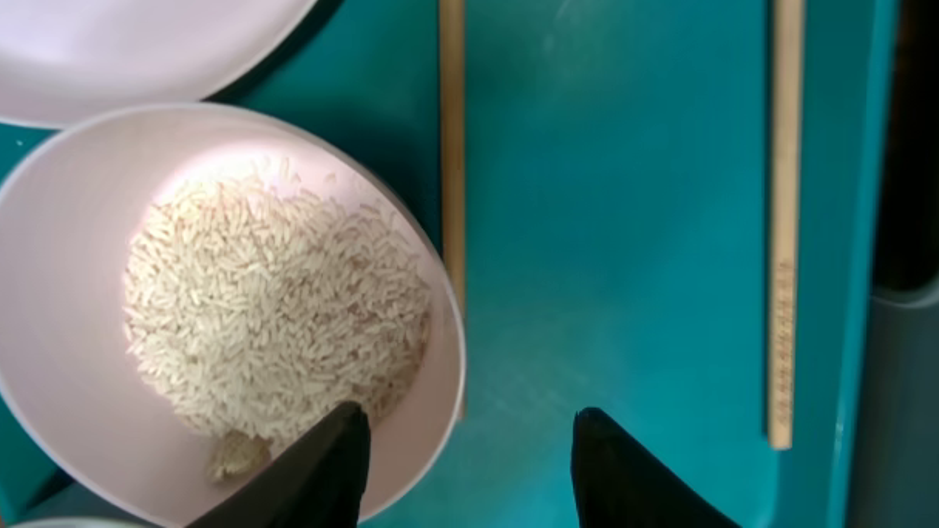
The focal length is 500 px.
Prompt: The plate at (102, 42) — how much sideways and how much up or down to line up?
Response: Shift 10.6 cm left and 6.3 cm up.

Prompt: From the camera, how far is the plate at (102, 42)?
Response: Estimated at 14.3 cm.

